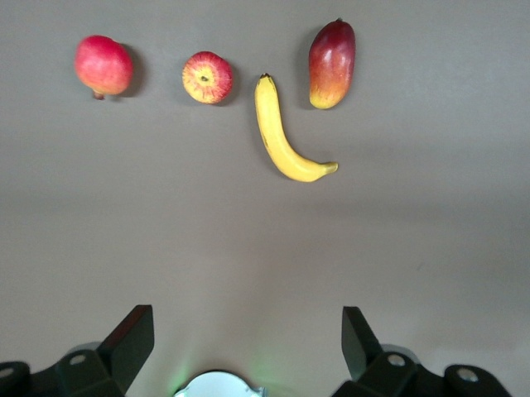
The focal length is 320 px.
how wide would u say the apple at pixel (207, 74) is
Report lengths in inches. Just about 2.8 inches.
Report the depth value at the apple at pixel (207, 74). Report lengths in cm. Close to 44.9 centimetres.
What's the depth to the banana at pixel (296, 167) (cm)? 51.2 centimetres, roughly.
